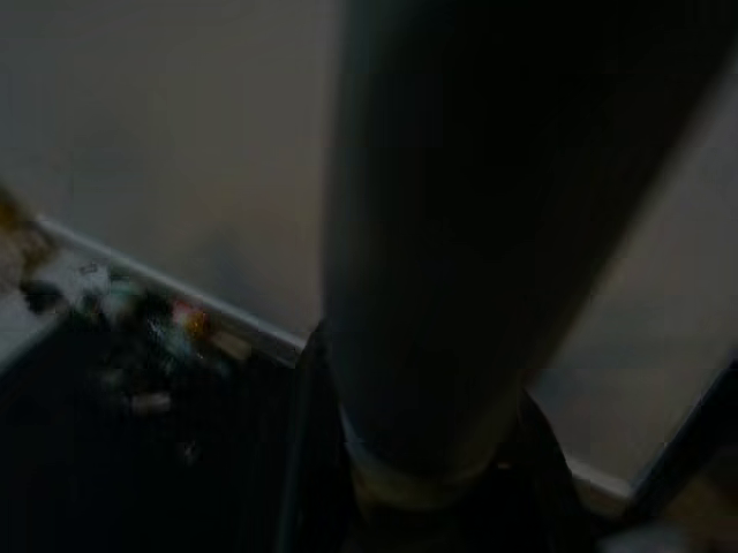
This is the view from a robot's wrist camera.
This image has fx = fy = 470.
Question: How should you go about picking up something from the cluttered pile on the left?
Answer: Get more light on it first, then approach slowly and grip one item gently so the others aren't disturbed.

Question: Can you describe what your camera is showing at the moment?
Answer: The view is very dark and blurry, with a thick dark column-like shape running down the middle in front of a plain pale surface. On the left, a jumble of small mixed items lies along the bottom edge of that surface. It is too dim for me to say what most of the items are.

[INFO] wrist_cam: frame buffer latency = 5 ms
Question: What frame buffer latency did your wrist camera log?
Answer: 5 ms

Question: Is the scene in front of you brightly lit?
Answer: No, the scene is very dark.

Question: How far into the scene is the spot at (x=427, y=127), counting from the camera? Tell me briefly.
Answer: The distance between the lens and the spot at (x=427, y=127) is 8.7 cm.

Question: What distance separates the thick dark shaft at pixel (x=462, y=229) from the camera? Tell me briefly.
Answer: The thick dark shaft at pixel (x=462, y=229) lies at roughly 6.2 cm from the camera.

